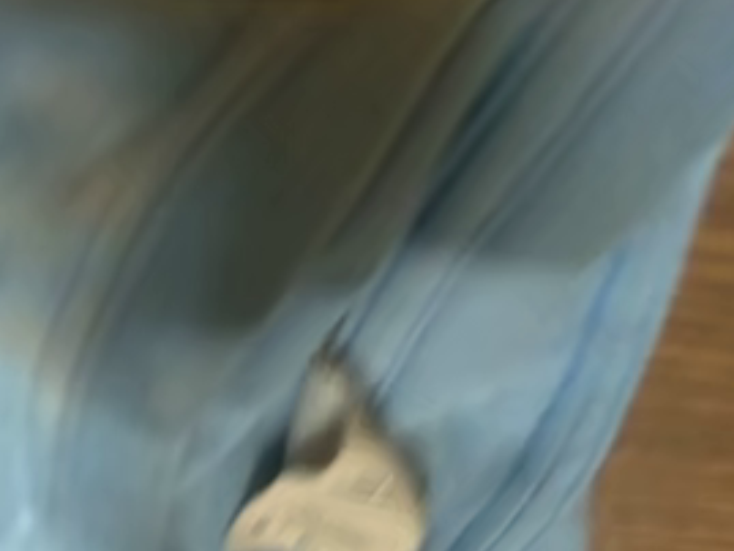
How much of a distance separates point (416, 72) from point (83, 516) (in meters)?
0.102

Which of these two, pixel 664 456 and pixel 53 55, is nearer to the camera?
pixel 53 55

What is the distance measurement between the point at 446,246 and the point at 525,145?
2.1 centimetres

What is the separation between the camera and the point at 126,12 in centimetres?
13.9

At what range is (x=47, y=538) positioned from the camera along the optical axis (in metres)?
0.165

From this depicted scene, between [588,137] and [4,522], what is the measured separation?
128mm

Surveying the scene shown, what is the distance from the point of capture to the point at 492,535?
16.8 cm

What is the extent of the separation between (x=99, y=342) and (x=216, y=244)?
0.028m

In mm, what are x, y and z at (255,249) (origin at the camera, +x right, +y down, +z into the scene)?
(-19, -4, 149)

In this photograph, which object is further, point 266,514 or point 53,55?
point 266,514

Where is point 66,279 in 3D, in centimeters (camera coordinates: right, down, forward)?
(-5.2, 0.1, 15.1)

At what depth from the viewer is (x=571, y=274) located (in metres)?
0.153

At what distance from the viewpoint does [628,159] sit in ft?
0.479

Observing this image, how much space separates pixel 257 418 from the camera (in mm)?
157

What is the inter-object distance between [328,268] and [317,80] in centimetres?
3.1

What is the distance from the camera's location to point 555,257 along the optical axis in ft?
0.497

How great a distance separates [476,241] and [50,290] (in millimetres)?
74

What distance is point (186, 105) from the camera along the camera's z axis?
0.143 m

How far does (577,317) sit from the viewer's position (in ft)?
0.510

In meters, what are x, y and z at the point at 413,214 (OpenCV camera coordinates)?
(0.008, -0.010, 0.147)
